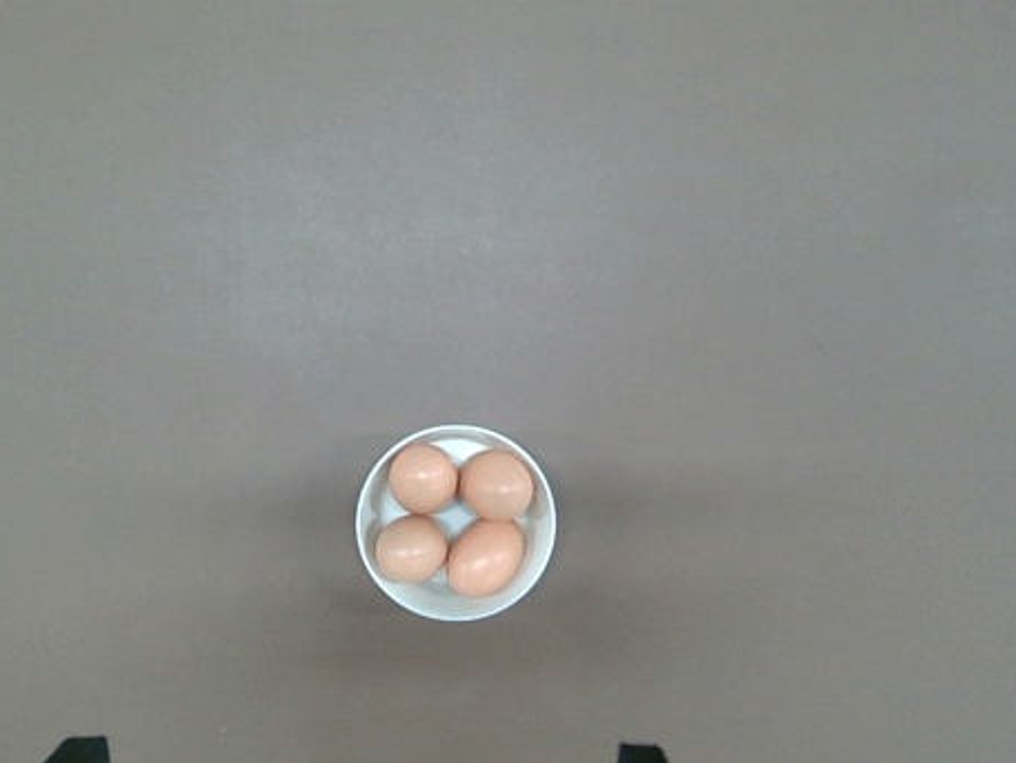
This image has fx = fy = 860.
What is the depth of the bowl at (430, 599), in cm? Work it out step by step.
Physical span ≈ 12.0 cm
Opposite edges: (356, 523), (554, 523)
Span in the image = 554 - 356 = 198 px
Depth = focal length × physical span / span in the image = 860 × 12.0 / 198 = 52.1 cm
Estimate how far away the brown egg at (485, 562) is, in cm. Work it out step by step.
Physical span ≈ 4.4 cm
Opposite edges: (485, 521), (485, 595)
Span in the image = 595 - 521 = 74 px
Depth = focal length × physical span / span in the image = 860 × 4.4 / 74 = 51.1 cm
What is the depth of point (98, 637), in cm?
57.1
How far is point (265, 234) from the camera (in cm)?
54.1
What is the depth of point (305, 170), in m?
0.54
